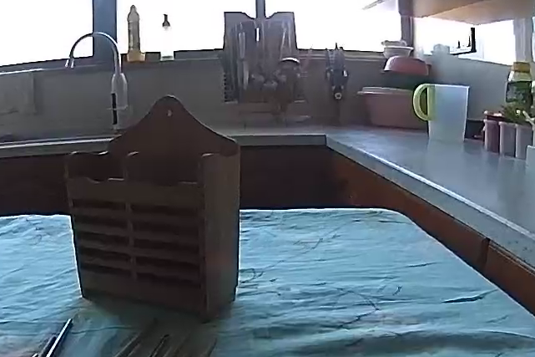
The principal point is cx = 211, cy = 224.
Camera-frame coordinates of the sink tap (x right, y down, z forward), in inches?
[-15.2, -23.2, 71.0]
